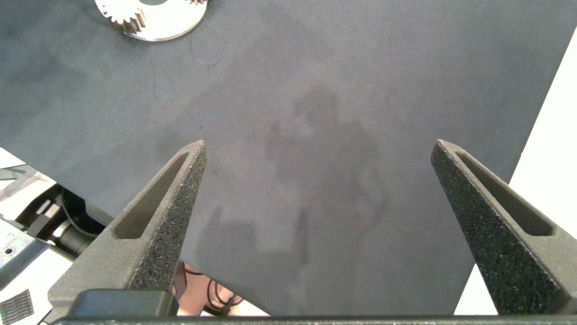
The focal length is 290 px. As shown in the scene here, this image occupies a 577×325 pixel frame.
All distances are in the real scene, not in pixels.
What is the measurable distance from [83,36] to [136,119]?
12.4 centimetres

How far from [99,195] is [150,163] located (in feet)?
0.213

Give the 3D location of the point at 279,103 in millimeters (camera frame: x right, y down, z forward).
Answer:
(-18, -79, 388)

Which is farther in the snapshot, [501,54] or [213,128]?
[501,54]

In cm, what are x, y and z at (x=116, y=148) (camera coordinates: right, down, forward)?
(-20.9, -1.7, 34.5)

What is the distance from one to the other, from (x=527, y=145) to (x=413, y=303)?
30.2 cm

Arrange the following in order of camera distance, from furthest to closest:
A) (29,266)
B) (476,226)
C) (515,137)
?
1. (515,137)
2. (29,266)
3. (476,226)

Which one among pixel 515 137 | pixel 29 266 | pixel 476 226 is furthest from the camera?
pixel 515 137

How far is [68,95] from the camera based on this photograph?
1.131ft

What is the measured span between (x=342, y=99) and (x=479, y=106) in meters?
0.219

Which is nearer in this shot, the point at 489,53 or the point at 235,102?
the point at 235,102

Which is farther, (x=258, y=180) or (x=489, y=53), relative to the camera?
(x=489, y=53)

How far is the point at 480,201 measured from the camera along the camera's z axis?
0.092 m

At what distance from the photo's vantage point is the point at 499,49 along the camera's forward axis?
0.465m

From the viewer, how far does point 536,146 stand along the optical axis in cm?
45.2

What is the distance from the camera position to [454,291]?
393mm

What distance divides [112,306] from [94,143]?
0.347 m

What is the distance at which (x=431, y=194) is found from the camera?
40.8 centimetres

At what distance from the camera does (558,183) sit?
1.474 ft

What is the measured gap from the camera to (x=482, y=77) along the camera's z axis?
451mm

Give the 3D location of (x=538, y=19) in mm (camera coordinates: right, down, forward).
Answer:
(413, -241, 488)

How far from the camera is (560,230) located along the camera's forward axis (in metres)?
0.078

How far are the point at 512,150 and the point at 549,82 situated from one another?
14.4 cm
